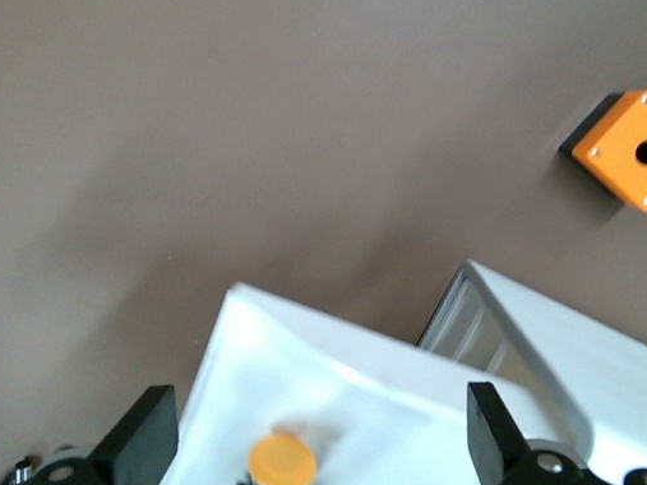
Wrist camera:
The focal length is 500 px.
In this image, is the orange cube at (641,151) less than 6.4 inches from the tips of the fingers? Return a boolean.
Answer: False
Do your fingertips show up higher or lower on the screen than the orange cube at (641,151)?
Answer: Lower
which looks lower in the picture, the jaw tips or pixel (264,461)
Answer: Pixel (264,461)
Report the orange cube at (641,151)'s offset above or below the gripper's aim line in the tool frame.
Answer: 3.2 inches up
